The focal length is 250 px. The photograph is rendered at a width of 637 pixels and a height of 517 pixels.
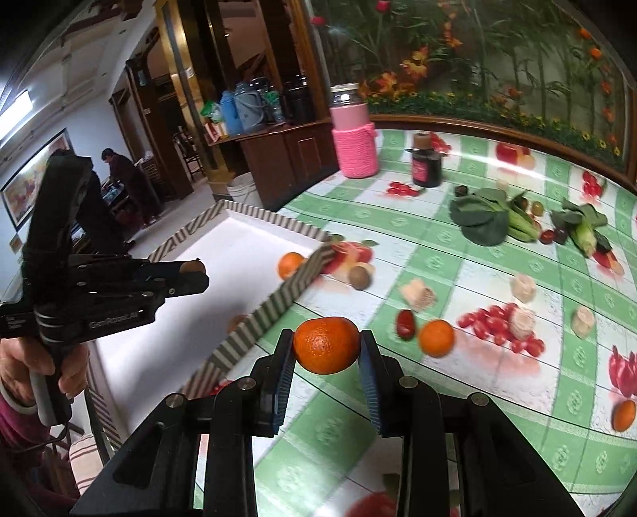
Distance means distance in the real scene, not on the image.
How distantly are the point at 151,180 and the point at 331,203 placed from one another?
399.3 cm

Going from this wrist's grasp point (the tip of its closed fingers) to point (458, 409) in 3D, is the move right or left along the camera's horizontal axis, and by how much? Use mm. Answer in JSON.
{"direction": "right", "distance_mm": 44}

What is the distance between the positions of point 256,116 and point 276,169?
1.254 feet

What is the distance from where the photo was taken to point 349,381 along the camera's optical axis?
0.18 metres

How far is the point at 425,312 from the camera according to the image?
21.3 centimetres

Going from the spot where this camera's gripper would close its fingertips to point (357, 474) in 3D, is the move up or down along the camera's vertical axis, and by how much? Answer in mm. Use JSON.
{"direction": "down", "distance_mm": 100}

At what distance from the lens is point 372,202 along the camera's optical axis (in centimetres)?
37.1

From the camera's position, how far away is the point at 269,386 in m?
0.08

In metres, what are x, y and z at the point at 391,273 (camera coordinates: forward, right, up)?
(0.256, 0.071, 0.001)

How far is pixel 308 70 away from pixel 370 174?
3.655 ft

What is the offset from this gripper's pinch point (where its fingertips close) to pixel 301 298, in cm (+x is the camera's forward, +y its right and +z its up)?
(12.7, -2.6, 1.1)

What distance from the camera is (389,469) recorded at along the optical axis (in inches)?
4.85

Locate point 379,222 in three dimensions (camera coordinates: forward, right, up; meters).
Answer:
(0.326, 0.074, 0.070)

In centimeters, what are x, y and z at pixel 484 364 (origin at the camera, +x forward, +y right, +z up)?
(16.2, 13.1, -7.5)

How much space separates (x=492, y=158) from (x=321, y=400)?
519mm

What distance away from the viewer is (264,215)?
32.6 cm

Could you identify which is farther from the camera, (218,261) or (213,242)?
(213,242)

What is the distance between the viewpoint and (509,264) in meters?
0.23

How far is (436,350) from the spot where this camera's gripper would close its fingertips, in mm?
97

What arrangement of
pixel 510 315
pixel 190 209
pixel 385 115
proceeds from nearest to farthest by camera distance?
pixel 510 315
pixel 385 115
pixel 190 209

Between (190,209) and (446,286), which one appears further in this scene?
(190,209)

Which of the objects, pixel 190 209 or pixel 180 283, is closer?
pixel 180 283

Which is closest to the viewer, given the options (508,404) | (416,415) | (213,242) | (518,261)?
(416,415)

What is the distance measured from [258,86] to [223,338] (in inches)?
67.44

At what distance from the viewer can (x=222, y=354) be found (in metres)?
0.19

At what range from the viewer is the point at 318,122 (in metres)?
1.20

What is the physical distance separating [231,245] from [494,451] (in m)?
0.36
